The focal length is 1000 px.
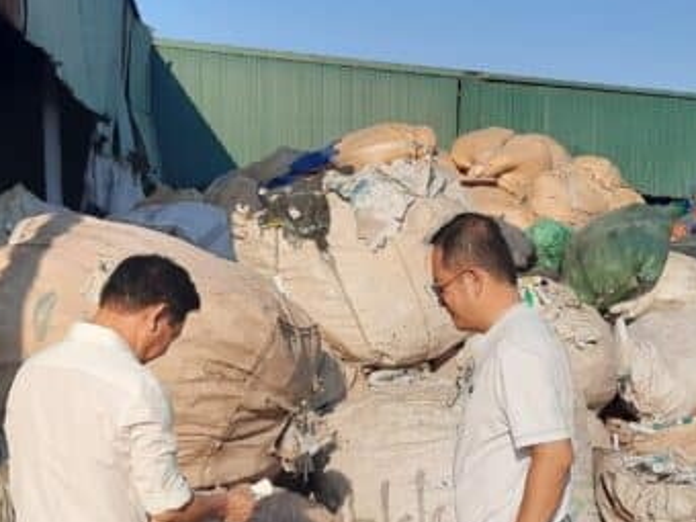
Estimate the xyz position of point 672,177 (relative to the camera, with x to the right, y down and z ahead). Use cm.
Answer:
(507, -131, 1546)

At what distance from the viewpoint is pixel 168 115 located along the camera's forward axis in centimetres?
1288

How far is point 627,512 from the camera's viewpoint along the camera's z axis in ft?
13.0

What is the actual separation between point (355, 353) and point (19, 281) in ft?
5.78

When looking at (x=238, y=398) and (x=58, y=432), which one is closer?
(x=58, y=432)

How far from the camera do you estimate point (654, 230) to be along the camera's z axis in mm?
5945

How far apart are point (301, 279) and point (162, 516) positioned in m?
2.68

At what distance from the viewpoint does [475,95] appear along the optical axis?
14.1 m

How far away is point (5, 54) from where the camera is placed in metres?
8.54

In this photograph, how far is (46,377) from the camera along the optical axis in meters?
2.16

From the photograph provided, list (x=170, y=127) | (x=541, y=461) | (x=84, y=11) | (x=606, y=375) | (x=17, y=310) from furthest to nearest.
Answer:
(x=170, y=127)
(x=84, y=11)
(x=606, y=375)
(x=17, y=310)
(x=541, y=461)

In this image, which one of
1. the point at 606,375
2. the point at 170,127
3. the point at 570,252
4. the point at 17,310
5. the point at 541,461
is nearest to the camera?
the point at 541,461

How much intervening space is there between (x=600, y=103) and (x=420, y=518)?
12.3 metres

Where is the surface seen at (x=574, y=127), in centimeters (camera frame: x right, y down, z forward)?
(336, -196, 1484)

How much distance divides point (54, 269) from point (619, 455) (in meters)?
2.55

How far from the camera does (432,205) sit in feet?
17.2

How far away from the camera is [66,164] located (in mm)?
11445

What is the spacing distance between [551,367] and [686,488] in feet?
6.95

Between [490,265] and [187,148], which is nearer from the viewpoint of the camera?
[490,265]

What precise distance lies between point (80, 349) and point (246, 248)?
9.49 ft

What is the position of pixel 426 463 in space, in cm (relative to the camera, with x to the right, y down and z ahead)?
(31, 79, 382)

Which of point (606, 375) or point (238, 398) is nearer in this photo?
point (238, 398)

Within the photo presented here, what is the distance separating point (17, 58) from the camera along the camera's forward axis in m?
8.62
